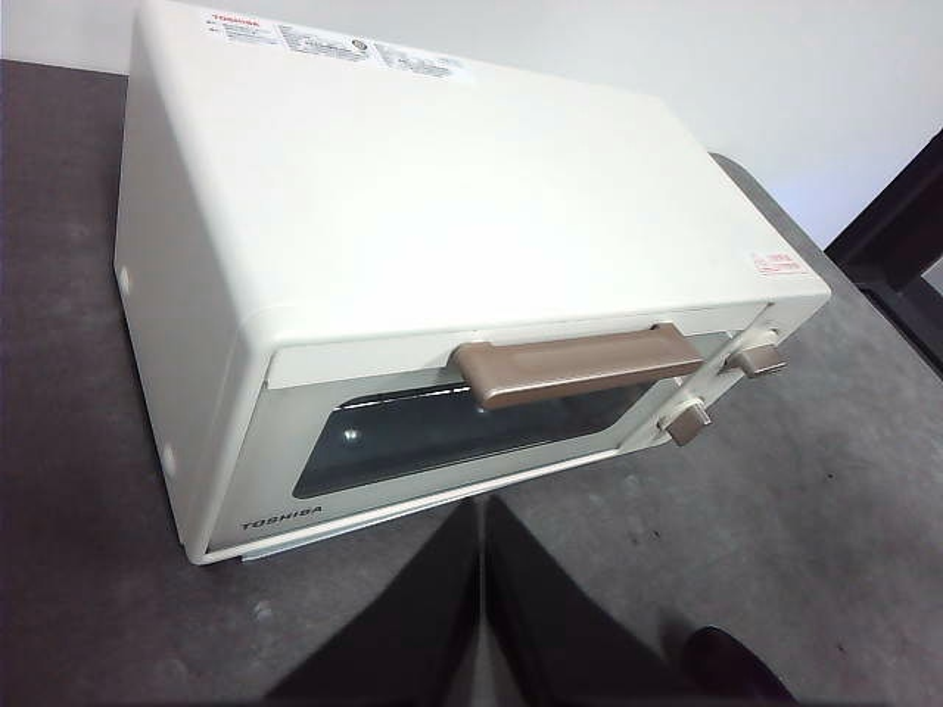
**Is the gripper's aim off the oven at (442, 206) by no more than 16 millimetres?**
no

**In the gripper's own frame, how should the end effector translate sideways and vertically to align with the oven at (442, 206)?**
left: 1.9 centimetres and up: 2.9 centimetres

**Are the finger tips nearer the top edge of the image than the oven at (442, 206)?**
no

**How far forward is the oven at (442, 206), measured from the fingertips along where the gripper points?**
19.5 centimetres

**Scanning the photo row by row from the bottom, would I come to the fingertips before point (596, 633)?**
no

